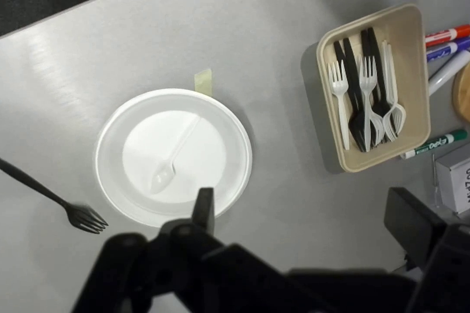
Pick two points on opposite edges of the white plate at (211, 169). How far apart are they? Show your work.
Real size ~ 22.3 cm
Opposite edges: (95, 170), (249, 141)
Size in pixels = sqrt((249 - 95)**2 + (170 - 141)**2) = 157 px
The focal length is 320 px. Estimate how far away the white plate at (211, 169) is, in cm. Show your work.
Distance = focal length * real size / size in pixels = 320 * 22.3 / 157 = 45.5 cm
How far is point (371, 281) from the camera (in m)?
0.092
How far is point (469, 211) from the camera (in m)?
0.650
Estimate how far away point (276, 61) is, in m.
0.451
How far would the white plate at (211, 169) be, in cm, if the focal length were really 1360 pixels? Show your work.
Distance = focal length * real size / size in pixels = 1360 * 22.3 / 157 = 193.2 cm
